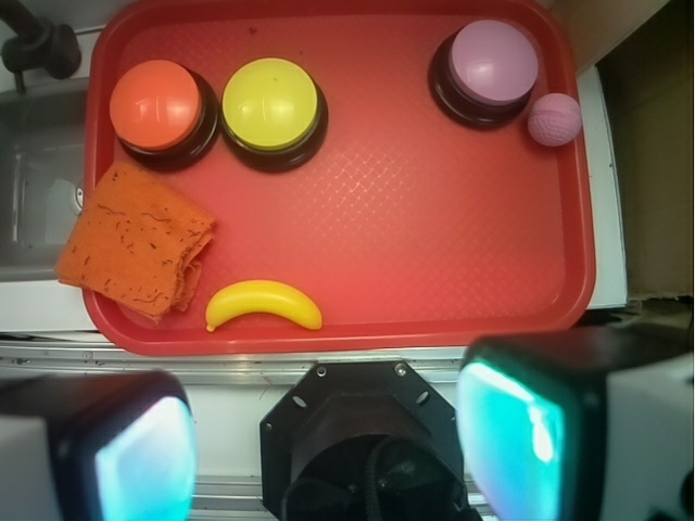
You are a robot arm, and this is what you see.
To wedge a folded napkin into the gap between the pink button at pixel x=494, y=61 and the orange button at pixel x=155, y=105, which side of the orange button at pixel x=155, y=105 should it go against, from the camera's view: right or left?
right
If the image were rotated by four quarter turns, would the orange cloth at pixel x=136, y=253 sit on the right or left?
left
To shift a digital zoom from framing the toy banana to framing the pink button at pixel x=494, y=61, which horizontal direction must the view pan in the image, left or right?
right
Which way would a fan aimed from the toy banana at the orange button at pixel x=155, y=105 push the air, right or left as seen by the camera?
left
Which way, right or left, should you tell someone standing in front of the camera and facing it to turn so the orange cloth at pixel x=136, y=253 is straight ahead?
right
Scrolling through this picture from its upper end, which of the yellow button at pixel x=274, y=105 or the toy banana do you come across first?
the yellow button
